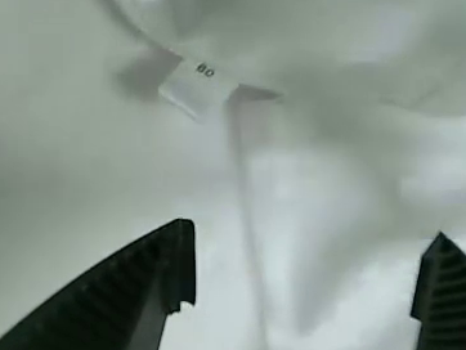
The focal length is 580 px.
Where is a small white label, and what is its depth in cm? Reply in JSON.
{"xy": [198, 88], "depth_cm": 15.1}
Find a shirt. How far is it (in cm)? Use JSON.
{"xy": [421, 104], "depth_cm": 16.0}
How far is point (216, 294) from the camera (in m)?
0.155
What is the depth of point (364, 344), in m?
0.162
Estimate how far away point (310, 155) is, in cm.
15.7
